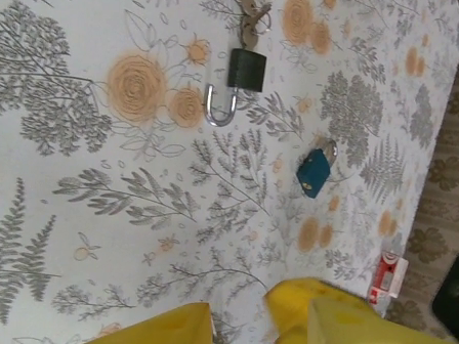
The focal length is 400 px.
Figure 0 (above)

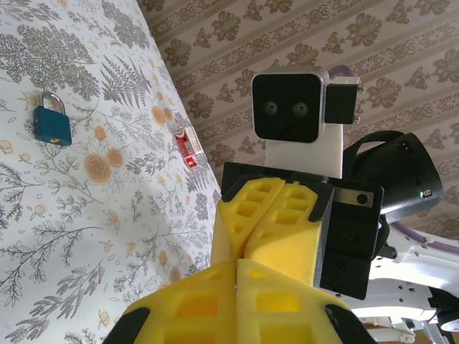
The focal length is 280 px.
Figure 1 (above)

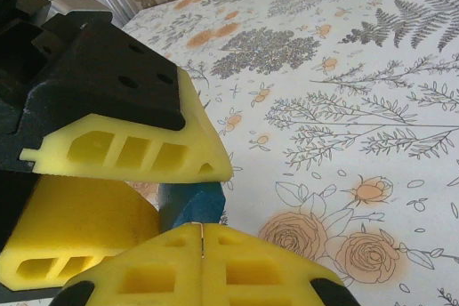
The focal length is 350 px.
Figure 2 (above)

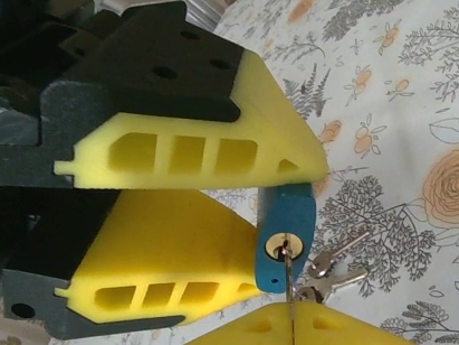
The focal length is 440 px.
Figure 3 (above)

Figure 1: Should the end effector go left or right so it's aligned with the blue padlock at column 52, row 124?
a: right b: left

b

